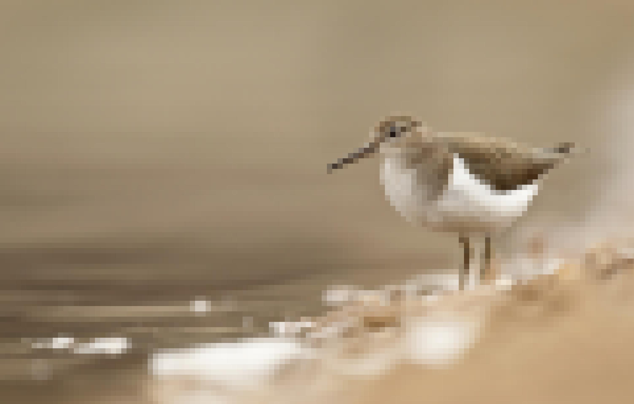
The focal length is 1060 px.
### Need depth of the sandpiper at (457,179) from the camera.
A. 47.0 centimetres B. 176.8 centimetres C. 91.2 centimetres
C.

